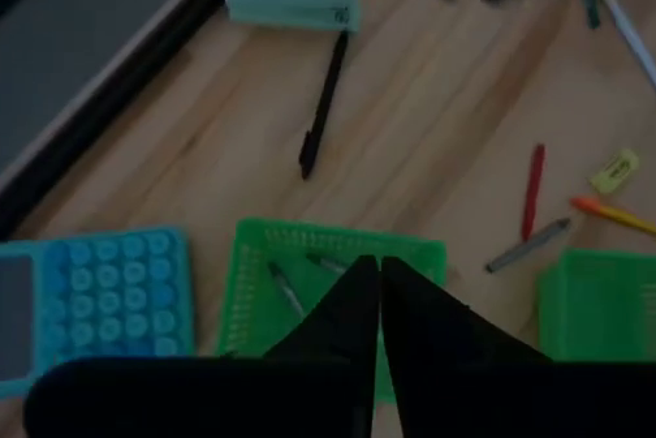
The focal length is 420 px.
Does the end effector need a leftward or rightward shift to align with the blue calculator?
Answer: left
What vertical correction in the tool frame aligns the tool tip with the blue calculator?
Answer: down: 11.6 cm
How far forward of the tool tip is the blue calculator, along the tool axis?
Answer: ~16.9 cm
